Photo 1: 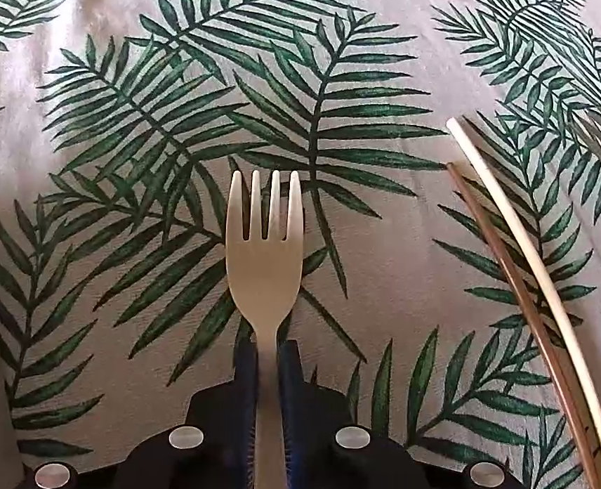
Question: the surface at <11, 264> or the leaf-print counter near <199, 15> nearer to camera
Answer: The surface at <11, 264>.

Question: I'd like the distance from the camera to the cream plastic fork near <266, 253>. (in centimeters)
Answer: Approximately 13.9 centimetres.

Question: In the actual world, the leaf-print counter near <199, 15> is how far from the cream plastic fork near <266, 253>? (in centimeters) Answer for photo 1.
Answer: It comes to 13.4 centimetres.

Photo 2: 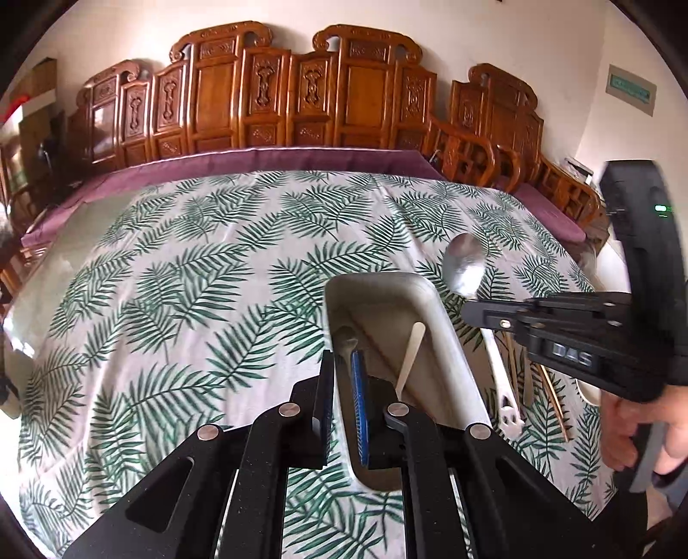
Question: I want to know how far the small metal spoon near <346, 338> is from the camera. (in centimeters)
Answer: Roughly 28.1 centimetres from the viewpoint.

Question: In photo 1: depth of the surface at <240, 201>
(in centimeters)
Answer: I'd estimate 14.5 centimetres.

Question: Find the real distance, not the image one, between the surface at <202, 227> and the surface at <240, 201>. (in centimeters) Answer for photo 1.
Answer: Best guess: 1.6 centimetres.

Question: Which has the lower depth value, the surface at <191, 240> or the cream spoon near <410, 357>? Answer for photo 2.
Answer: The cream spoon near <410, 357> is nearer.

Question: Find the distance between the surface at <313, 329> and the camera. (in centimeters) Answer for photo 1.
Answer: The surface at <313, 329> sits about 13.6 centimetres away.

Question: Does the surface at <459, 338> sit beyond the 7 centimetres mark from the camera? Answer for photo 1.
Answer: yes

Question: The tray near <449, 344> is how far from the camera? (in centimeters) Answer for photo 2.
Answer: Its depth is about 24.2 centimetres.

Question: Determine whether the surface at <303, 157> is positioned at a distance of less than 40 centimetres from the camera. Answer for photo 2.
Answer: no

